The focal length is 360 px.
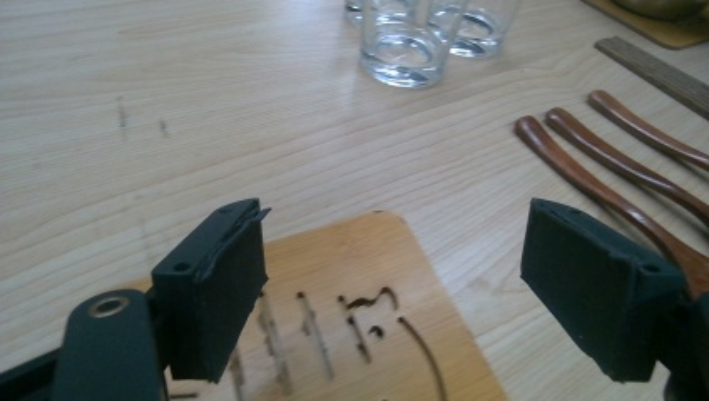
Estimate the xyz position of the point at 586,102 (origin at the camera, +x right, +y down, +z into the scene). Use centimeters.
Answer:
(17.1, -7.2, 26.6)

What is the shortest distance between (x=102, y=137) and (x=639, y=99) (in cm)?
36.9

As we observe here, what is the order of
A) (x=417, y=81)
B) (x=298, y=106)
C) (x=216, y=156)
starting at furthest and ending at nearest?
(x=417, y=81) → (x=298, y=106) → (x=216, y=156)

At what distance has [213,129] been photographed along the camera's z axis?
215 mm

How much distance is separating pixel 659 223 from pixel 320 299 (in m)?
0.192

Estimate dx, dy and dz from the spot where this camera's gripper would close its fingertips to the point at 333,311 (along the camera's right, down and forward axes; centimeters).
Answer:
(-1.8, 3.7, 3.4)

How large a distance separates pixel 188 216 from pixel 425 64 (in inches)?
7.36

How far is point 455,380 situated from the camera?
135 millimetres

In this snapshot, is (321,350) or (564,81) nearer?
(321,350)

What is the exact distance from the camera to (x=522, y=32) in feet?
1.064

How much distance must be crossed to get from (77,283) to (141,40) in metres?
0.192

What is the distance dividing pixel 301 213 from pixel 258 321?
0.198 feet

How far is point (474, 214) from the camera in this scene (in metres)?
0.194

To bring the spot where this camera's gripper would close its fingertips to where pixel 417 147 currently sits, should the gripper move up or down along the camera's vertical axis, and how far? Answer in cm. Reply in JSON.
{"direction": "up", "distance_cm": 4.0}

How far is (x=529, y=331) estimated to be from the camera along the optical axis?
0.157 metres

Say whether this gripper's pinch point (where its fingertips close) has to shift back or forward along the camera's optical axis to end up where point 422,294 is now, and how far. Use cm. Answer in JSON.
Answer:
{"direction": "forward", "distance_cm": 4.1}

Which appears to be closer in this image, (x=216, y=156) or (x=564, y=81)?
(x=216, y=156)

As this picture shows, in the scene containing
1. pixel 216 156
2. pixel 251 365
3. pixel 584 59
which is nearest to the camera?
pixel 251 365

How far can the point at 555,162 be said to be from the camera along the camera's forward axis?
0.711 feet

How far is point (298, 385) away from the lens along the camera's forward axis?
0.130 m

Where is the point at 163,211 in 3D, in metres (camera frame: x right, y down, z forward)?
(-0.094, 0.005, 0.178)

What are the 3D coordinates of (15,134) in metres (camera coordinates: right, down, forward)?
(-0.187, -0.037, 0.199)

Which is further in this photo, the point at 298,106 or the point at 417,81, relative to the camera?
the point at 417,81

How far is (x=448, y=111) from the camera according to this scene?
0.245 metres

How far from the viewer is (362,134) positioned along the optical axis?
0.224 metres

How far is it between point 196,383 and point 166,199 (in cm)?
9.6

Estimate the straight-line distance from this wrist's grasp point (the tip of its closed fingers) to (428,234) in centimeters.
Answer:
7.6
